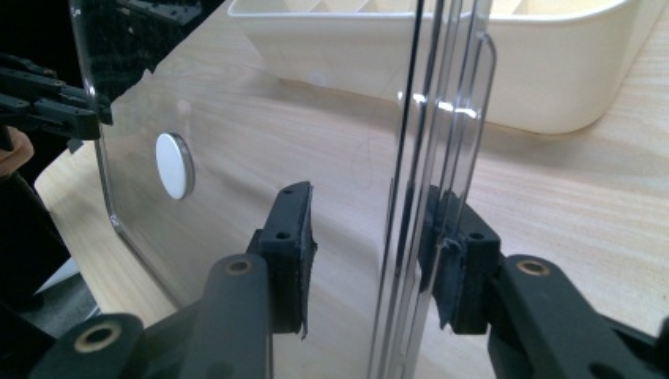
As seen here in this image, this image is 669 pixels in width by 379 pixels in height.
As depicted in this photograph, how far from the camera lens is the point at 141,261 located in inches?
11.00

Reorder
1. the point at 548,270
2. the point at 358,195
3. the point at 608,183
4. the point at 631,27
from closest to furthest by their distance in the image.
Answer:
the point at 548,270, the point at 631,27, the point at 608,183, the point at 358,195

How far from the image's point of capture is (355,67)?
24.0 cm

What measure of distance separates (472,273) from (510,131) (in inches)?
6.20

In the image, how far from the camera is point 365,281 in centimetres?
18.4

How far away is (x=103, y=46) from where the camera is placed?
25.9 cm

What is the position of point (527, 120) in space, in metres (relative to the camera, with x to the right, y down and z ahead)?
(0.105, -0.037, 0.185)

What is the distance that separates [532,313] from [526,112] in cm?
15.6

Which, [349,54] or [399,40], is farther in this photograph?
[349,54]

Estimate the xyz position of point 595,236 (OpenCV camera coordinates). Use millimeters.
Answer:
(117, 21, 153)

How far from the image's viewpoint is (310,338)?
0.586ft

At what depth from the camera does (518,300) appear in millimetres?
61

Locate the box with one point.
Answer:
(489, 62)

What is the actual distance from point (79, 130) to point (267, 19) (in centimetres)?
16.1

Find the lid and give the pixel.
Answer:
(235, 133)

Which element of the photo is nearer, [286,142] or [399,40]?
[399,40]

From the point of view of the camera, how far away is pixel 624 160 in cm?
16.7

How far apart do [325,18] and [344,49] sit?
25mm

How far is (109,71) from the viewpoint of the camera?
26.6 centimetres
